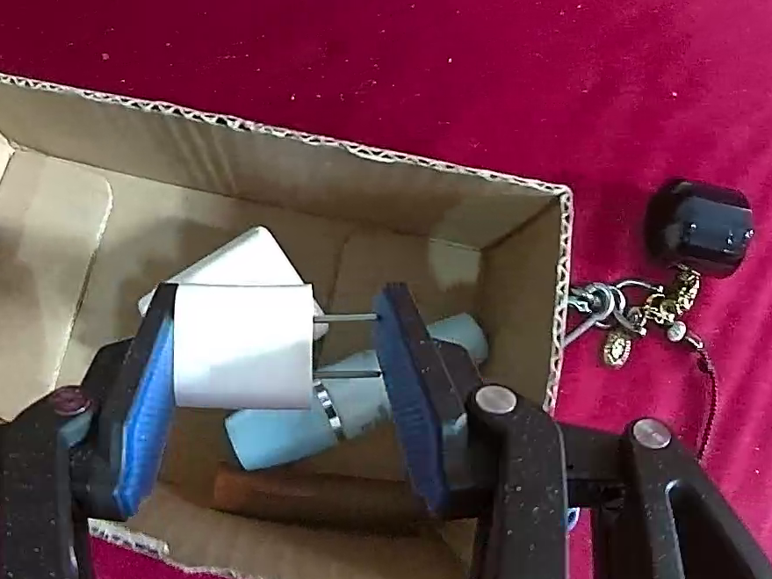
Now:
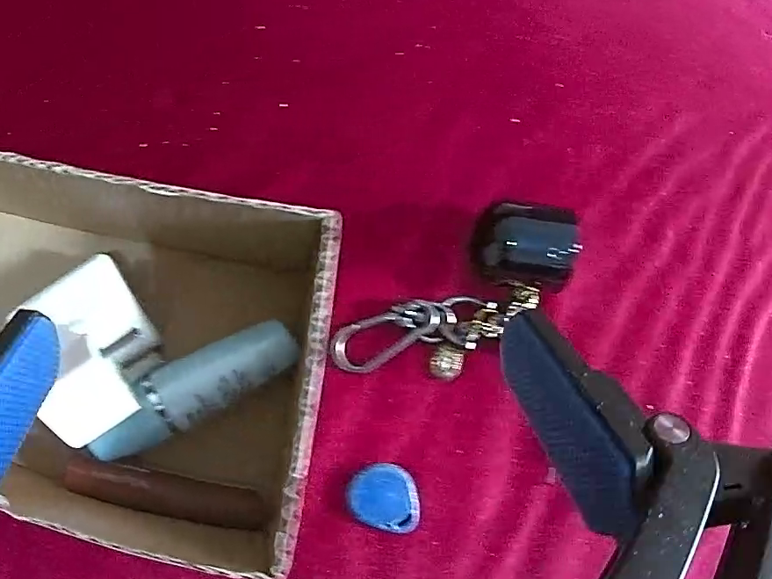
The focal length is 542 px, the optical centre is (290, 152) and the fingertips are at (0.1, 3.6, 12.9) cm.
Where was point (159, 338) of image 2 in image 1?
[326, 327]
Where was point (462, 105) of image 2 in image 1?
[621, 75]
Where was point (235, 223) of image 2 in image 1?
[450, 195]
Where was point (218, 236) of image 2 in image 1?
[416, 208]
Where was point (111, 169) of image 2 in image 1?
[266, 121]
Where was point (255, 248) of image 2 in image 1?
[456, 223]
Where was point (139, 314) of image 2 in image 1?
[310, 299]
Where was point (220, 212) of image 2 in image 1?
[438, 181]
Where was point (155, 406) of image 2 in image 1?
[324, 405]
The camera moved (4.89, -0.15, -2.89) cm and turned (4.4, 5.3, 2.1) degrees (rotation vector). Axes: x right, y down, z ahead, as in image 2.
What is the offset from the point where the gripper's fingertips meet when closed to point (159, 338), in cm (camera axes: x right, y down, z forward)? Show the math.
In image 1: (326, 327)
Lens distortion: too large to triangulate
Estimated depth ≈ 19.5 cm
Right of the camera ≈ -5.0 cm
Down from the camera ≈ 7.2 cm
Offset = (right, down, depth) - fingertips = (-5.0, 7.2, 19.5) - (0.1, 3.6, 12.9) = (-5.1, 3.6, 6.6) cm
If I closed now, would that point be between the fingertips? no
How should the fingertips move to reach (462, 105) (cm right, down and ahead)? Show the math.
In image 1: (621, 75)
Lens distortion: too large to triangulate
Estimated depth ≈ 26.3 cm
Right of the camera ≈ 8.7 cm
Down from the camera ≈ -2.3 cm
Offset = (right, down, depth) - fingertips = (8.7, -2.3, 26.3) - (0.1, 3.6, 12.9) = (8.6, -5.9, 13.4) cm
If I closed now, would that point be between the fingertips? no
